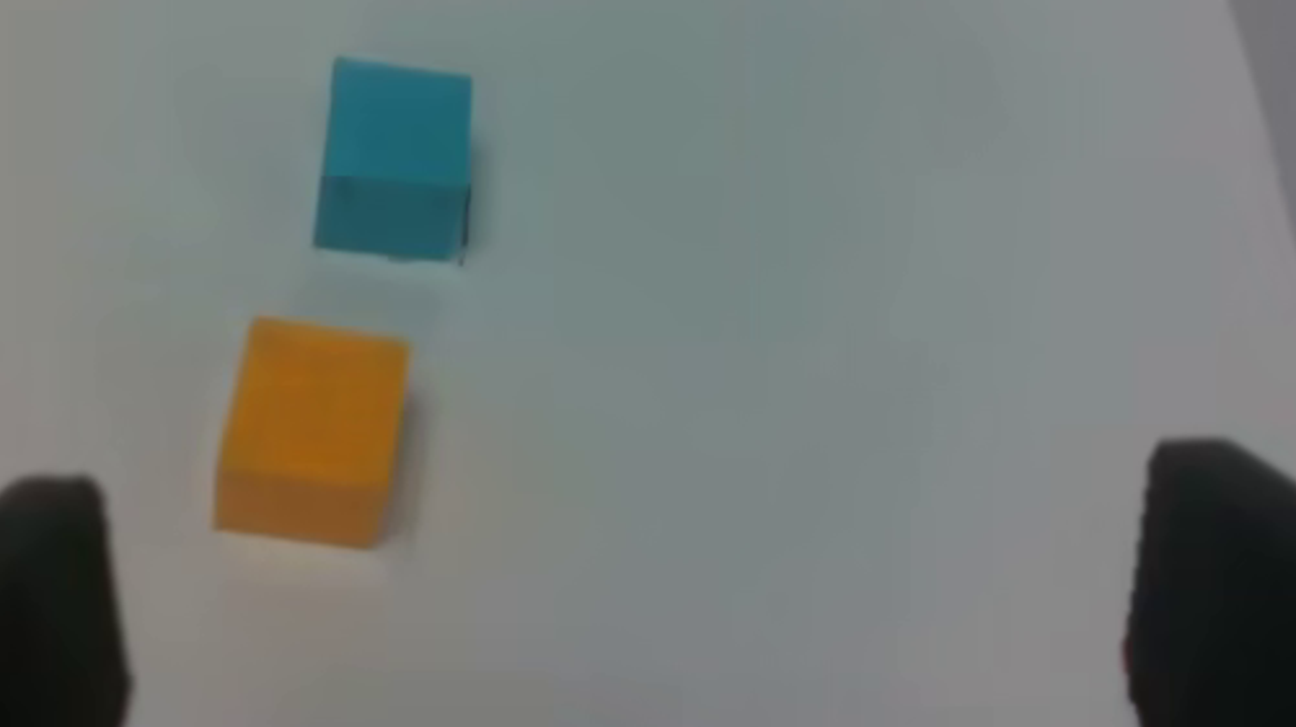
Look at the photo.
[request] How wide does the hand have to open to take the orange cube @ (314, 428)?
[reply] Roughly 4.2 centimeters.
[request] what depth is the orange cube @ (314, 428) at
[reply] 37.4 centimeters or so.
